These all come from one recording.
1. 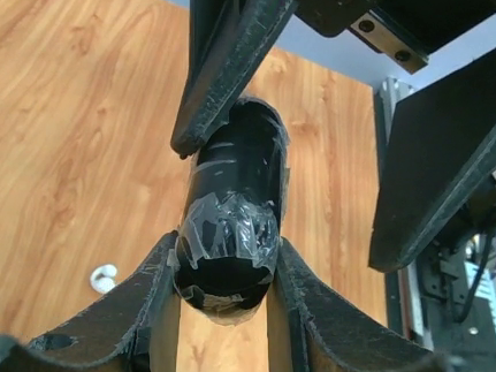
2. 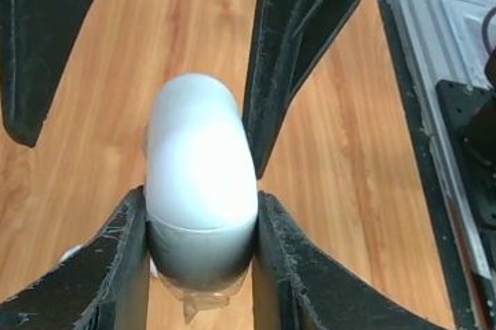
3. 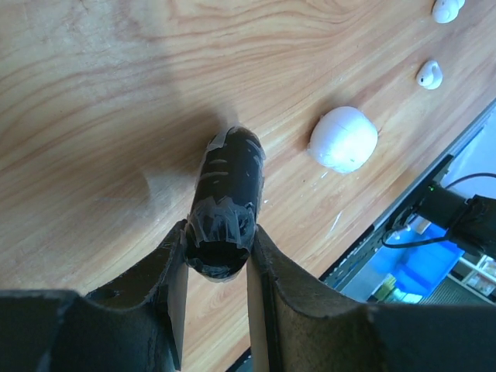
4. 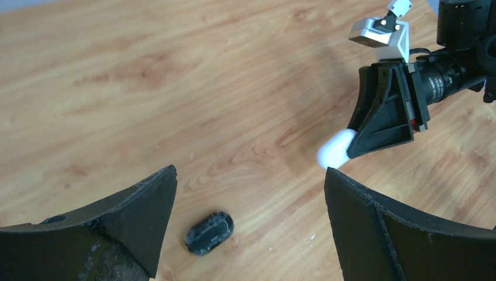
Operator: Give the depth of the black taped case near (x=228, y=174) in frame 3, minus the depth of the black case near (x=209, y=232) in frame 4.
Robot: -201 mm
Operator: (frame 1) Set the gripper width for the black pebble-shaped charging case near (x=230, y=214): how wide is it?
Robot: 23 mm
